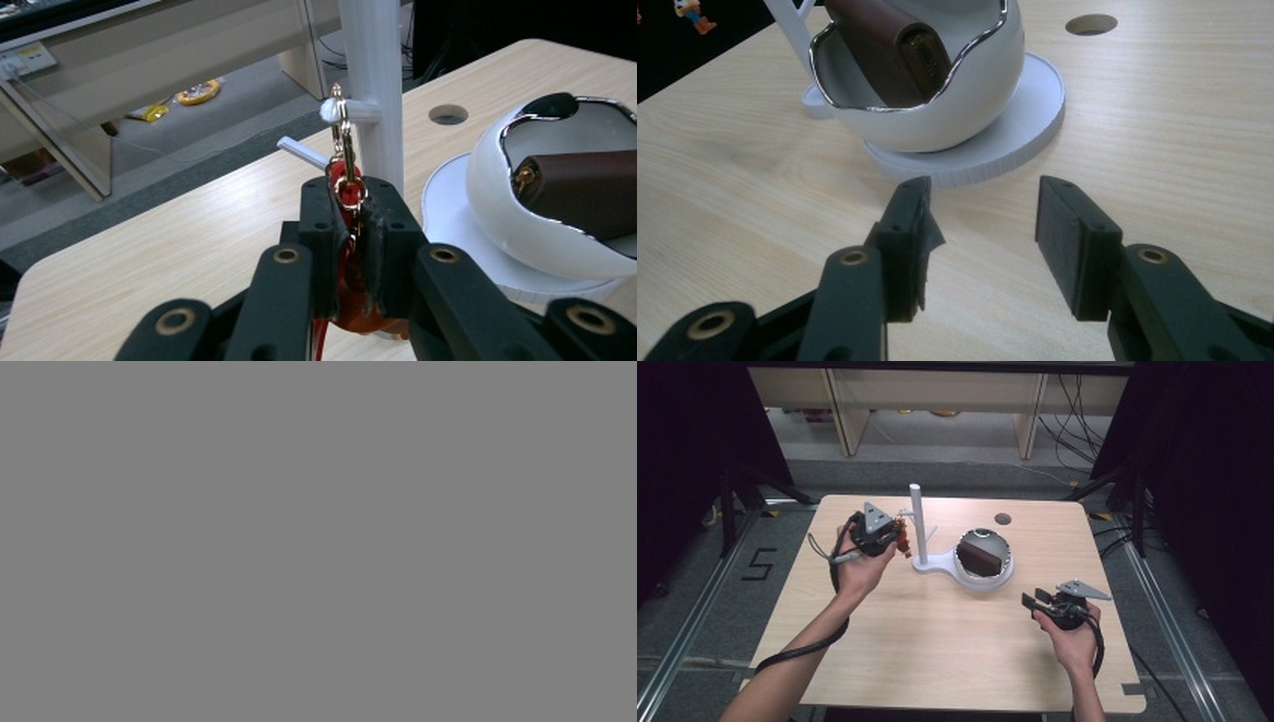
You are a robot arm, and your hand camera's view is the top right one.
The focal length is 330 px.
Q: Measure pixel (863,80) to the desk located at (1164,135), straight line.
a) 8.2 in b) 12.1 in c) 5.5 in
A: a
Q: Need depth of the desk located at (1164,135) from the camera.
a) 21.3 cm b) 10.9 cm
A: a
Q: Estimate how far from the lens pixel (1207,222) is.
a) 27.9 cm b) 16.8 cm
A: b
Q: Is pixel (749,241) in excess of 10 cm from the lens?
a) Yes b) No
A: a
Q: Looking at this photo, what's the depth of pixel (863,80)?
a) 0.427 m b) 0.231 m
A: b
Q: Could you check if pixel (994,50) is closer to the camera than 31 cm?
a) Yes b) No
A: a
